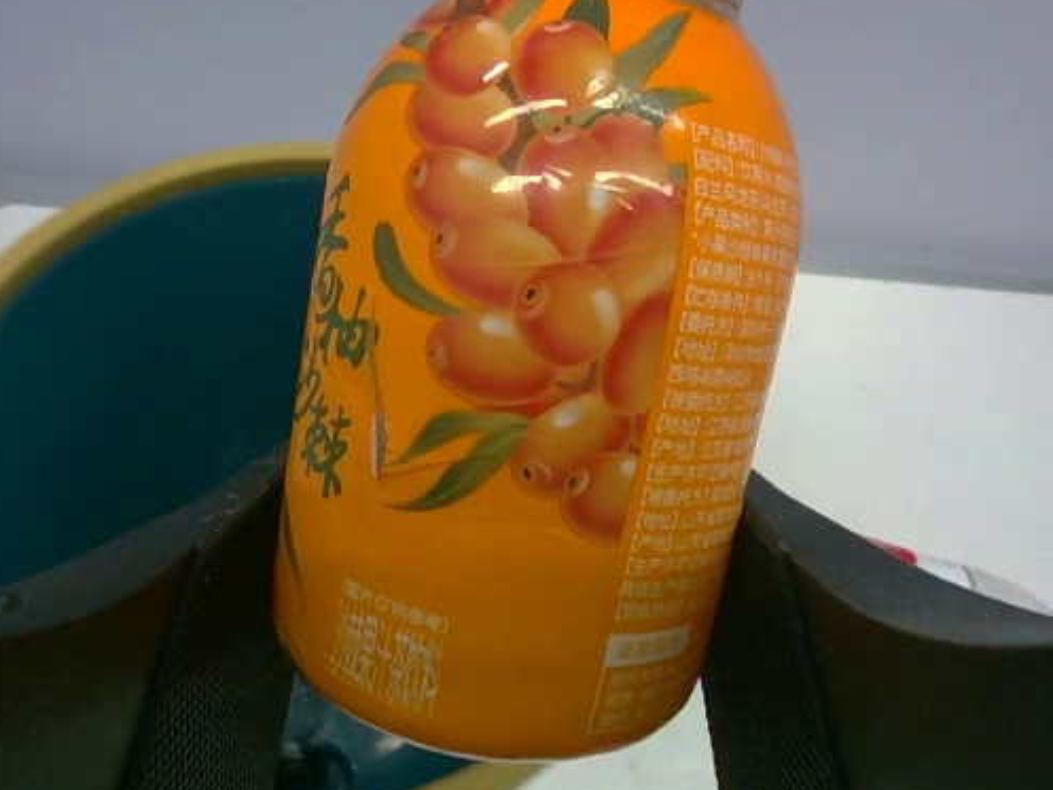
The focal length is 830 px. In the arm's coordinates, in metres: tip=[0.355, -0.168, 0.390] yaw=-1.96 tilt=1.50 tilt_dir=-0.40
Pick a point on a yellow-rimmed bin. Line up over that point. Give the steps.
Yellow-rimmed bin: at (85, 388)
Where the gripper would land: (495, 488)
Error right in the image ≈ -0.142 m
Error up in the image ≈ 0.111 m
Image right, in the arm's axes = (cos(yaw), sin(yaw)) = (cos(-1.96), sin(-1.96)) = (-0.379, -0.925)
Image up, in the arm's axes = (-sin(yaw), cos(yaw)) = (0.925, -0.379)
Move = error right · image right + error up · image up = -0.142 · (-0.379, -0.925) + 0.111 · (0.925, -0.379) = (0.156, 0.089) m
New position = tip + move = (0.355, -0.168) + (0.156, 0.089) = (0.511, -0.079) m
Length of the move = √(0.156² + 0.089²) = 0.180 m
Lined up already (within 0.02 m)? 0.180 ≥ 0.02, so no
